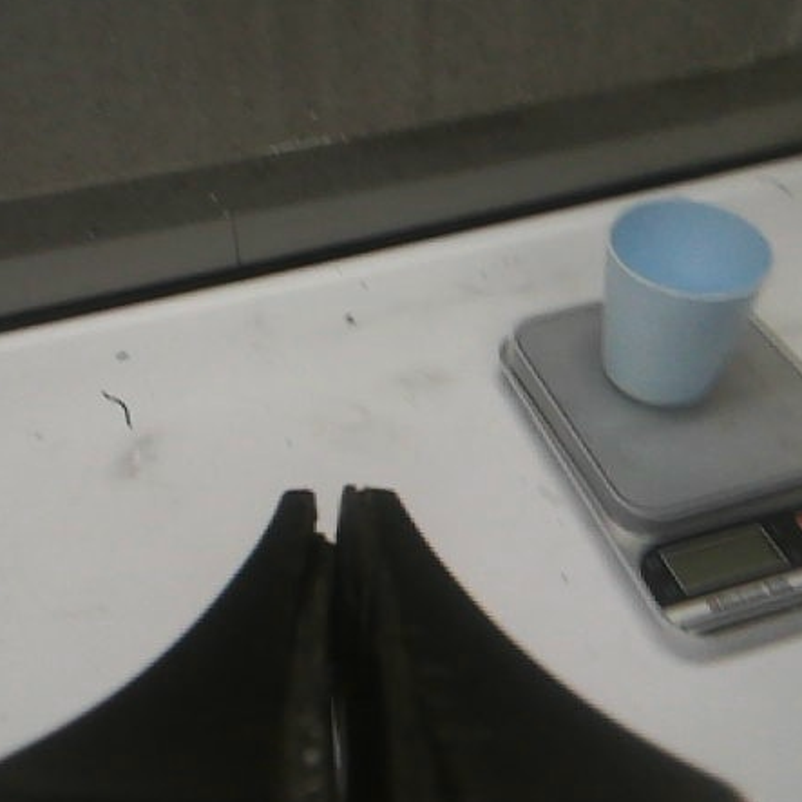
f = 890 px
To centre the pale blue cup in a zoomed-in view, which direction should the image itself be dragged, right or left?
left

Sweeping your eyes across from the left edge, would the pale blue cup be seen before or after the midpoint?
after

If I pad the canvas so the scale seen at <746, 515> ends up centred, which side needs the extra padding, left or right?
right

